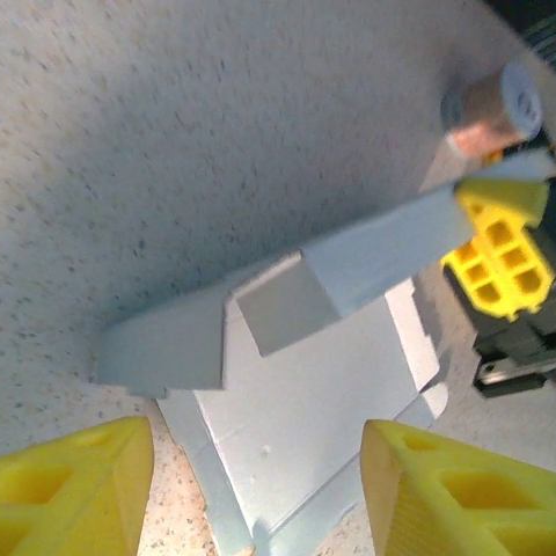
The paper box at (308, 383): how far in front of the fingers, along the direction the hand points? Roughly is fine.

roughly 18cm

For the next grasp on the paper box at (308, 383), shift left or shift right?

right

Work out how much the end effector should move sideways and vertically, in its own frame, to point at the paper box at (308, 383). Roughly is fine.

right 4cm, down 14cm

